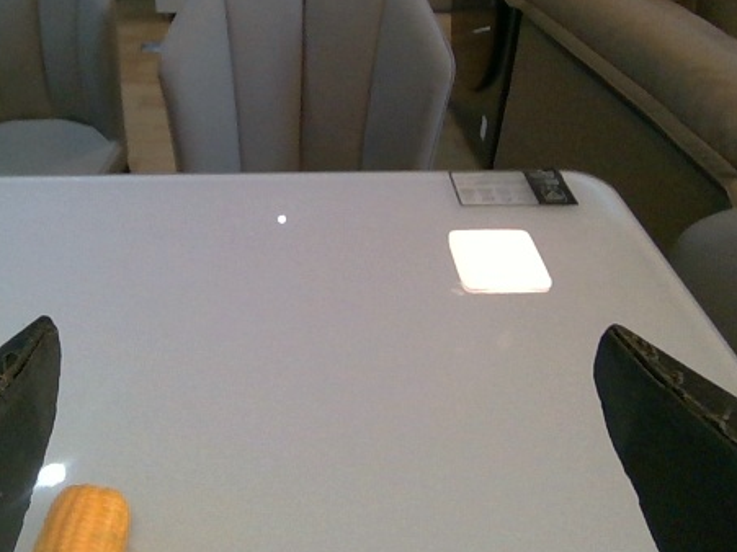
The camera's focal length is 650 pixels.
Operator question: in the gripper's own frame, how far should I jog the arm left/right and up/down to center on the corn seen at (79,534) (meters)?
0.123 to the left and 0.294 down
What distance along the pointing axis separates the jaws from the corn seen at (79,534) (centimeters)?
15.5
